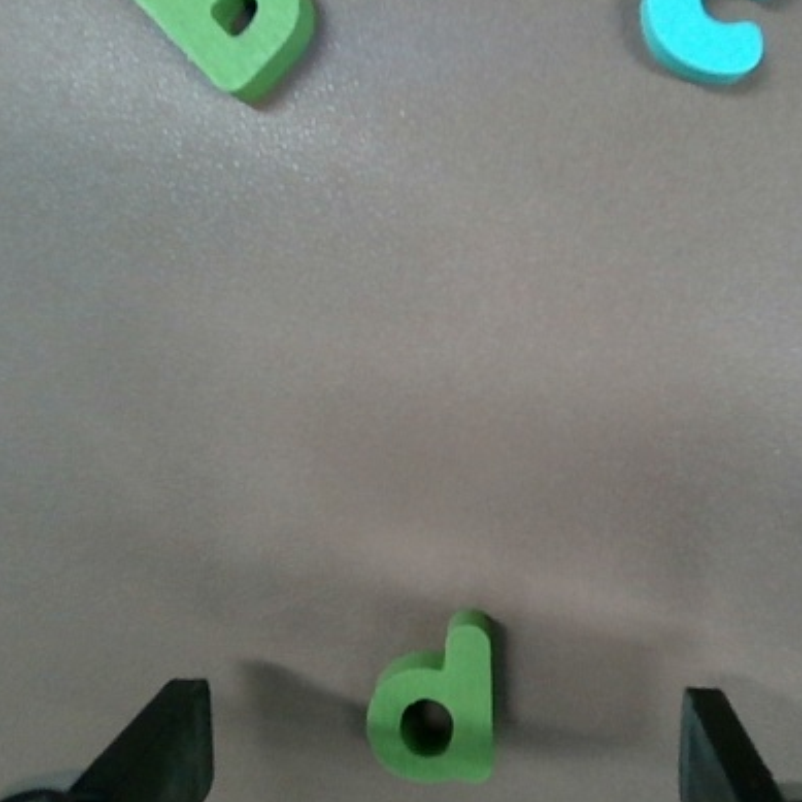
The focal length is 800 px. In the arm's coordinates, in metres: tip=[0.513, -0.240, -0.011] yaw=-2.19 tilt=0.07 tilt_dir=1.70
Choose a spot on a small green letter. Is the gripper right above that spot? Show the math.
Small green letter: pixel (433, 702)
Where the gripper would land: (447, 725)
Offset right in the picture ≈ -0.002 m
Offset up in the picture ≈ 0.008 m
Picture right, in the arm's axes = (cos(yaw), sin(yaw)) = (cos(-2.19), sin(-2.19)) = (-0.580, -0.814)
Picture up, in the arm's axes = (-sin(yaw), cos(yaw)) = (0.814, -0.580)
Move = offset right · picture right + offset up · picture up = -0.002 · (-0.580, -0.814) + 0.008 · (0.814, -0.580) = (0.008, -0.003) m
Goal = tip + move = (0.513, -0.240) + (0.008, -0.003) = (0.521, -0.243) m
Length of the move = √(0.008² + (-0.003)²) = 0.009 m
Lined up (within 0.02 m)? 0.009 < 0.02, so yes
